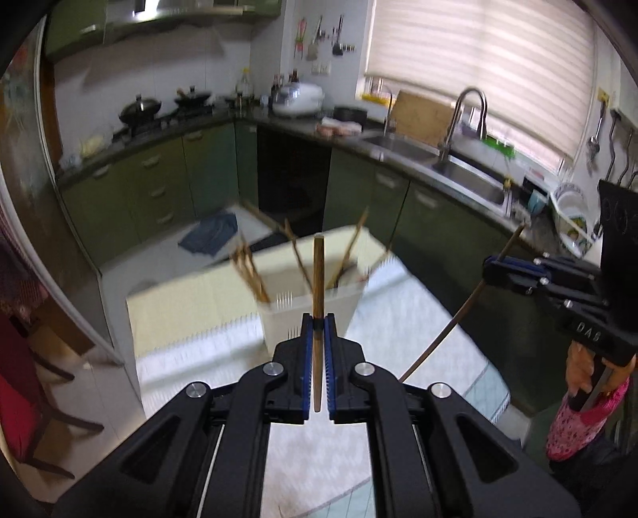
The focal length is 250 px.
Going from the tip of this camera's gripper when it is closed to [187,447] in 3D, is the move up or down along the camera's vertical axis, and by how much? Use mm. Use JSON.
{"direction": "down", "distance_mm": 16}

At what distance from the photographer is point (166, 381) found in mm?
322

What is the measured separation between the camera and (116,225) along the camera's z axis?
121.0 cm

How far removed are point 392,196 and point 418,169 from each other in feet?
0.53

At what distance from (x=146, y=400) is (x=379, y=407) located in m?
0.42

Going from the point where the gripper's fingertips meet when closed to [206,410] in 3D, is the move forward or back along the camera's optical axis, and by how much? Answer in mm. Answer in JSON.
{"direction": "back", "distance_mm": 67}

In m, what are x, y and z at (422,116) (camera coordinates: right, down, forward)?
(0.605, -0.831, 1.136)

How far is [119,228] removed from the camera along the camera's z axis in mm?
1242

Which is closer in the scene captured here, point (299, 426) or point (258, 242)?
point (299, 426)

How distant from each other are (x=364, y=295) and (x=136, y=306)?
0.49 m

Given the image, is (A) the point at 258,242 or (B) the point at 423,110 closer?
(B) the point at 423,110

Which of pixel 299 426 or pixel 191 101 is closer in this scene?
pixel 299 426

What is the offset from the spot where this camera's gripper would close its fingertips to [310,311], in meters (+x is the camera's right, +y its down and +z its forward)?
(-0.008, 0.028, 0.173)

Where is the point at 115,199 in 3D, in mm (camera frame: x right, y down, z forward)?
(-1262, -388, 1118)

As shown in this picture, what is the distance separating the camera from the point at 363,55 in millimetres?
1158

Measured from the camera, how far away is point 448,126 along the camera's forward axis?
1061 millimetres

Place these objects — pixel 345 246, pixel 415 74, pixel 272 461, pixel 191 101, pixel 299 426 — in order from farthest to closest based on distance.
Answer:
pixel 191 101, pixel 415 74, pixel 345 246, pixel 299 426, pixel 272 461

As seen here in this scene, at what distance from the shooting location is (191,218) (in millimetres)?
1699

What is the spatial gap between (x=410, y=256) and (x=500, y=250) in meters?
0.41

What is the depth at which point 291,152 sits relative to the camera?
1248 mm

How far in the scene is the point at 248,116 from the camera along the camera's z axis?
4.544ft

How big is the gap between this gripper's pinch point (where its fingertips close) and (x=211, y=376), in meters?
0.32

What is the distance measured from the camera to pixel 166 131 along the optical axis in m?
1.16

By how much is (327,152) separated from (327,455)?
1.14m

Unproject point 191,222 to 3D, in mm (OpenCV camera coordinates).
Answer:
(-981, -305, 1722)

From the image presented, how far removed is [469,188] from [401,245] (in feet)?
1.33

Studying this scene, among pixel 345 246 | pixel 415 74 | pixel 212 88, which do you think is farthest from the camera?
pixel 212 88
